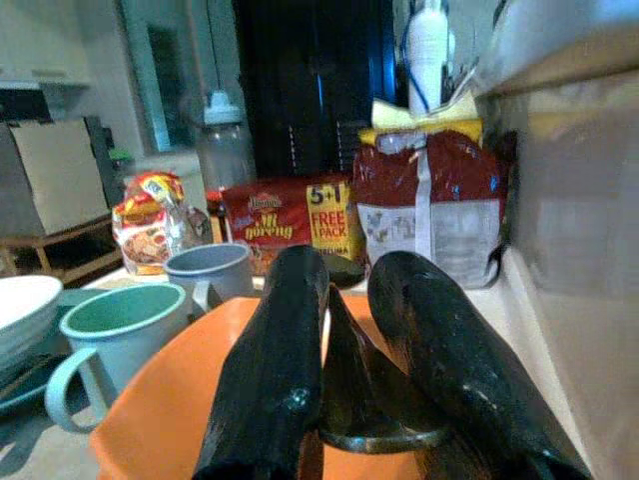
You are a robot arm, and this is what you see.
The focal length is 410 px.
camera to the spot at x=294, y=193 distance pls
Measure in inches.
19 in.

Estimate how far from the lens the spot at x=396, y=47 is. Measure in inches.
24 in.

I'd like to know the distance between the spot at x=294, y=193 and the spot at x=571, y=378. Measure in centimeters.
35 cm.

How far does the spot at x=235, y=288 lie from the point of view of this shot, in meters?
0.37 m.

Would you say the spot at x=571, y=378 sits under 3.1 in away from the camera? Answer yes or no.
No.

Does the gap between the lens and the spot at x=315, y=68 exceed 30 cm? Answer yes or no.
Yes.

